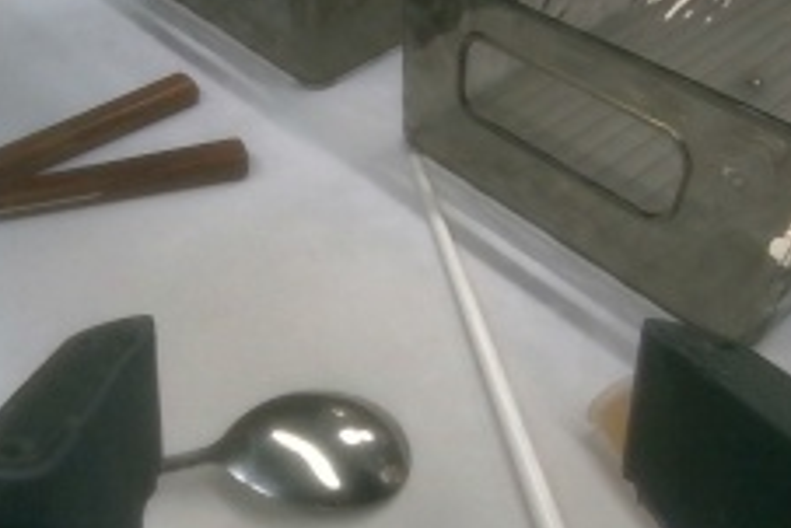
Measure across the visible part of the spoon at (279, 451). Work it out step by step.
Actual span ≈ 5.6 cm
Endpoints: (201, 451), (407, 451)
Span in pixels = 407 - 201 = 206 px
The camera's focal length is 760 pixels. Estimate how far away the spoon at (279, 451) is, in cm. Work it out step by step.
Distance = focal length * actual span / span in pixels = 760 * 5.6 / 206 = 20.7 cm
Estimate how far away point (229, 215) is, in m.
0.282
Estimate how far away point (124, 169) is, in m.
0.289
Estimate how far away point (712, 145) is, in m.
0.190
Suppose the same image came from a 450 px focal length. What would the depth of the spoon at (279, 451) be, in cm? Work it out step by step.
Distance = focal length * actual span / span in pixels = 450 * 5.6 / 206 = 12.2 cm
